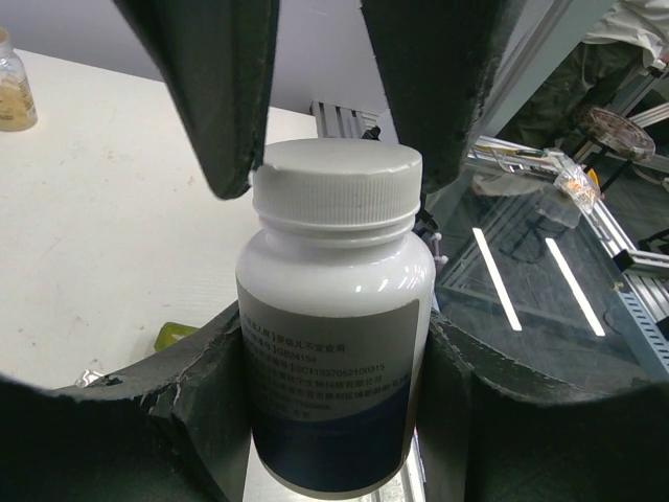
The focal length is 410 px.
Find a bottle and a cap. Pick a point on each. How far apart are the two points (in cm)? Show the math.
Bottle: pixel (336, 274), depth ≈ 8.6 cm
Cap: pixel (324, 183), depth ≈ 7.9 cm
Gap in the image plane ≈ 1.8 cm
Depth gap = 8.6 - 7.9 = 0.7 cm
Distance = sqrt(gap in the image plane^2 + depth gap^2) = sqrt(1.8^2 + 0.7^2) = 1.9 cm
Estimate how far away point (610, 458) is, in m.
0.04
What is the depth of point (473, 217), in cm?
63.2
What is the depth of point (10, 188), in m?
0.40
